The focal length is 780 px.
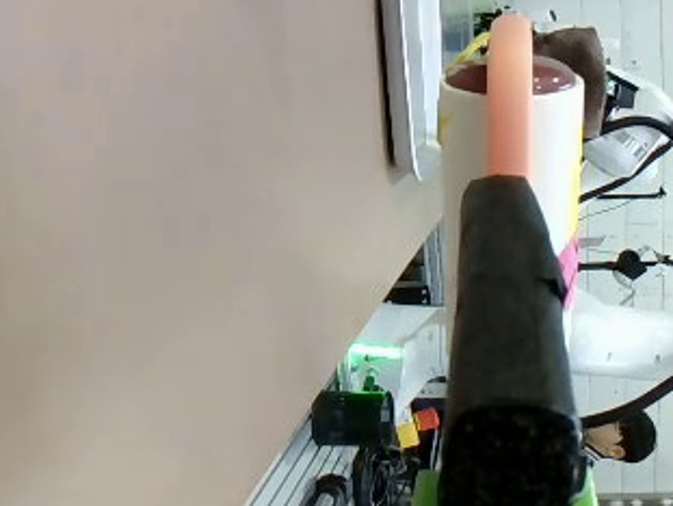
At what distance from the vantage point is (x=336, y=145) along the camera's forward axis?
0.699 metres

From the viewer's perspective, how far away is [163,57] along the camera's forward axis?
0.395 m

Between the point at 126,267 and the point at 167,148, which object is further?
the point at 167,148

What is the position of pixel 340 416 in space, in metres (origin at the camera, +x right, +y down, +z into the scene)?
(0.003, 0.223, 1.058)

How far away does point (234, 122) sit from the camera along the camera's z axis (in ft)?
1.593

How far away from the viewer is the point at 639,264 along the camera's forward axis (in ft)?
8.660

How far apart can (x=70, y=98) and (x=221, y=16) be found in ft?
0.559

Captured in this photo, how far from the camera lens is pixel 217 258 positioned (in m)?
0.459

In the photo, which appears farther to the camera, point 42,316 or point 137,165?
point 137,165

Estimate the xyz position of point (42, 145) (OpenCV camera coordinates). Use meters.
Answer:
(-0.119, -0.042, 0.299)

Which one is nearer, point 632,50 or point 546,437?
point 546,437

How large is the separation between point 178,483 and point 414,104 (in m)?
0.740

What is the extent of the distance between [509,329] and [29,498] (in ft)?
0.767

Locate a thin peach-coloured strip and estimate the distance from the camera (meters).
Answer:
[507,78], 0.180 meters

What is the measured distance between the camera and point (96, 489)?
1.069 ft

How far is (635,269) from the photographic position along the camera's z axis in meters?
2.645

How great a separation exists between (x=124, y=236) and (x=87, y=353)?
0.061 meters

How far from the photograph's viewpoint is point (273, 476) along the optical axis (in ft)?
2.981
